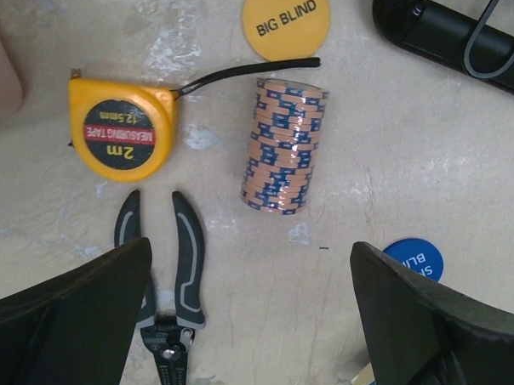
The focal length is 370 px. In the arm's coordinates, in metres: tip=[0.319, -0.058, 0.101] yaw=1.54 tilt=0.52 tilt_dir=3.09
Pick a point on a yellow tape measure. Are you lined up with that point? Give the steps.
Yellow tape measure: at (124, 121)
Spot straight below the gripper: (253, 199)
Error right in the picture ~ -0.071 m
Error up in the picture ~ 0.040 m
Picture right, in the arm's axes = (cos(yaw), sin(yaw)) = (cos(1.54), sin(1.54)) = (0.031, 1.000)
Picture up, in the arm's axes = (-sin(yaw), cos(yaw)) = (-1.000, 0.031)
Move = error right * picture right + error up * picture up = -0.071 * (0.031, 1.000) + 0.040 * (-1.000, 0.031) = (-0.042, -0.070) m
Target = tip + move = (0.319, -0.058) + (-0.042, -0.070) = (0.277, -0.128) m
Length of the move = sqrt((-0.042)**2 + (-0.070)**2) = 0.082 m
Lined up (within 0.02 m)? 0.082 >= 0.02, so no
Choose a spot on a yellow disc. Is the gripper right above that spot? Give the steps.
Yellow disc: at (287, 17)
Spot straight below the gripper: (253, 199)
Error right in the picture ~ 0.018 m
Error up in the picture ~ 0.097 m
Picture right, in the arm's axes = (cos(yaw), sin(yaw)) = (cos(1.54), sin(1.54)) = (0.031, 1.000)
Picture up, in the arm's axes = (-sin(yaw), cos(yaw)) = (-1.000, 0.031)
Move = error right * picture right + error up * picture up = 0.018 * (0.031, 1.000) + 0.097 * (-1.000, 0.031) = (-0.096, 0.021) m
Target = tip + move = (0.319, -0.058) + (-0.096, 0.021) = (0.223, -0.037) m
Length of the move = sqrt((-0.096)**2 + 0.021**2) = 0.098 m
Lined up (within 0.02 m)? 0.098 >= 0.02, so no
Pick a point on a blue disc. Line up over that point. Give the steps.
Blue disc: at (413, 251)
Spot straight below the gripper: (253, 199)
Error right in the picture ~ 0.111 m
Error up in the picture ~ -0.051 m
Picture right, in the arm's axes = (cos(yaw), sin(yaw)) = (cos(1.54), sin(1.54)) = (0.031, 1.000)
Picture up, in the arm's axes = (-sin(yaw), cos(yaw)) = (-1.000, 0.031)
Move = error right * picture right + error up * picture up = 0.111 * (0.031, 1.000) + (-0.051) * (-1.000, 0.031) = (0.054, 0.109) m
Target = tip + move = (0.319, -0.058) + (0.054, 0.109) = (0.373, 0.051) m
Length of the move = sqrt(0.054**2 + 0.109**2) = 0.122 m
Lined up before moving (within 0.02 m)? 0.122 >= 0.02, so no
